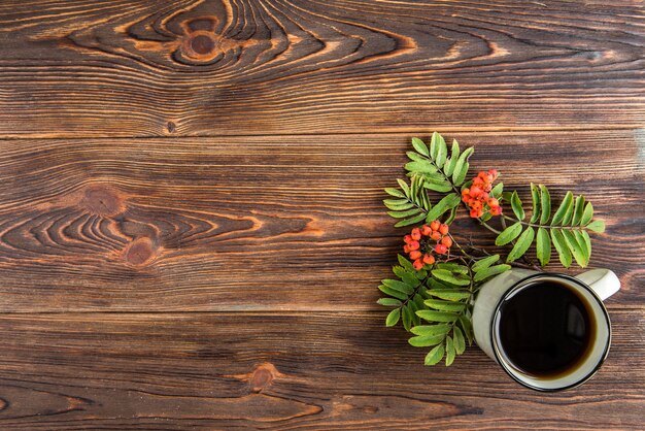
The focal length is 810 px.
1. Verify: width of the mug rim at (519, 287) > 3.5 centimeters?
Yes.
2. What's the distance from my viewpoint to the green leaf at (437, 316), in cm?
62.7 centimeters.
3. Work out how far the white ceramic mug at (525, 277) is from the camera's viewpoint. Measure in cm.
57.5 centimeters.
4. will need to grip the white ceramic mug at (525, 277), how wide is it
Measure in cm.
8.6 centimeters.
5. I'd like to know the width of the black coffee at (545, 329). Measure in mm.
71 millimeters.
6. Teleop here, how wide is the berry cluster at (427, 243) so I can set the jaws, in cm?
3.8 centimeters.
